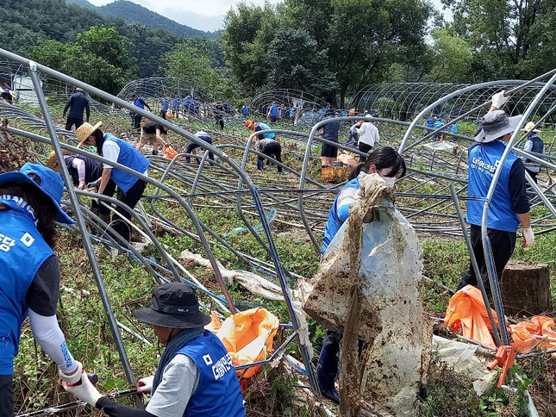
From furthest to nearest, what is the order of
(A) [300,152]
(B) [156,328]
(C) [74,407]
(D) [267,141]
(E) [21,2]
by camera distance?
(E) [21,2] > (A) [300,152] > (D) [267,141] > (C) [74,407] > (B) [156,328]

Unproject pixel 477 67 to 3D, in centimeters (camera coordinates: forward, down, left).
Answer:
(2955, -798, -1133)

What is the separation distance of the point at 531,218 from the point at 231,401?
657 centimetres

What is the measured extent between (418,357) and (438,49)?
123 ft

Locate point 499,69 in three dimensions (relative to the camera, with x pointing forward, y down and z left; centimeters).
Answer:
(2855, -762, -1213)

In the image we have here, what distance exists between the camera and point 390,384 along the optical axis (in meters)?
2.55

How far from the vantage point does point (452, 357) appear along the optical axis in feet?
10.7

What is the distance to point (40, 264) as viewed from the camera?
188cm

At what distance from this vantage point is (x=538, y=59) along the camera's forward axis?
2701 centimetres

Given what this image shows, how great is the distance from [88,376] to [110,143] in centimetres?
306

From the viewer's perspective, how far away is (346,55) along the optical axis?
31092 millimetres

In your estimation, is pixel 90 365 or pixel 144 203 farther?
pixel 144 203

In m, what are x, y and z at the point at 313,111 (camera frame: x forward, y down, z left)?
(21.42, -3.97, -1.45)

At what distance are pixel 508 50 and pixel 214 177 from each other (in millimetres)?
26531

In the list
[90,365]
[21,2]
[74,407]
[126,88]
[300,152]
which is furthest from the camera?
[21,2]

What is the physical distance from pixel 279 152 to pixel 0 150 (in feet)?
24.0

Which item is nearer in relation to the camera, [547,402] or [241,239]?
[547,402]

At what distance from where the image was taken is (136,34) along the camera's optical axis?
6566 centimetres

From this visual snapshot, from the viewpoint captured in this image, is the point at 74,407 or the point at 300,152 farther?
the point at 300,152

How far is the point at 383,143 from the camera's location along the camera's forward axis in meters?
15.8

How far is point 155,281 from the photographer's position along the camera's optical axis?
14.0 feet

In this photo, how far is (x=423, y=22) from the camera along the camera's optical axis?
102 ft

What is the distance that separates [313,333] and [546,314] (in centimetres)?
206
